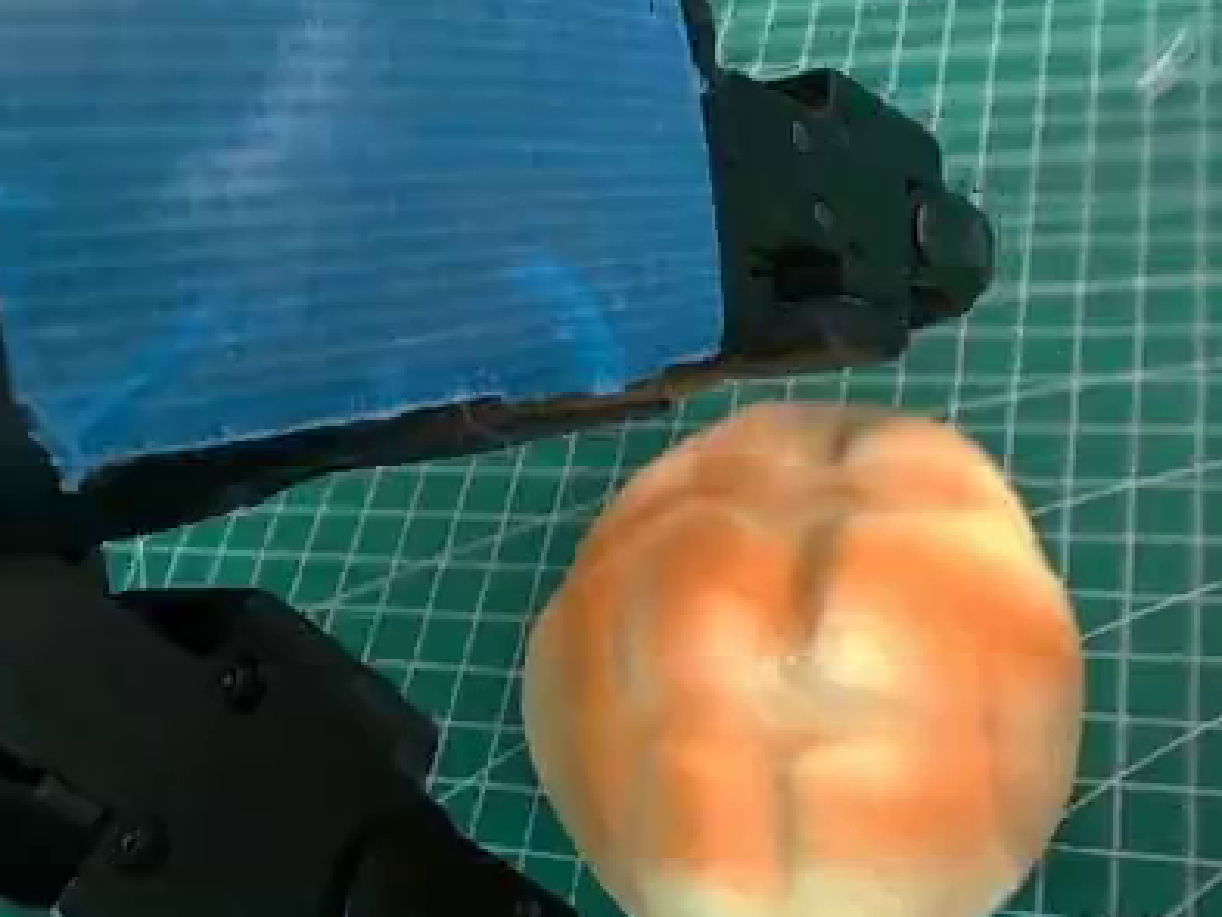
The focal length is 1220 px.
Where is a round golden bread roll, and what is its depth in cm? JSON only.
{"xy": [803, 672], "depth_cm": 13.1}
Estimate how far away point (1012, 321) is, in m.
0.206
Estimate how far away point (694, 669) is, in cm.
13.6
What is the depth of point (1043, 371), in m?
0.200
